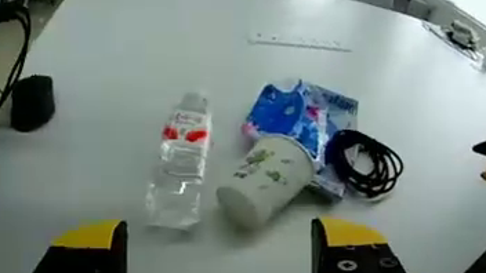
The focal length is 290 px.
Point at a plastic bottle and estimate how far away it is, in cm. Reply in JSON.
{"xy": [180, 157], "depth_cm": 25.7}
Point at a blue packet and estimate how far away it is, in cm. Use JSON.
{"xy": [301, 113], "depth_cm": 35.6}
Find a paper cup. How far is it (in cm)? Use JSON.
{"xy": [263, 178], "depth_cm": 24.5}
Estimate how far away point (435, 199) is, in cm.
31.4
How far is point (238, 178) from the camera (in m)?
0.249
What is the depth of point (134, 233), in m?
0.234
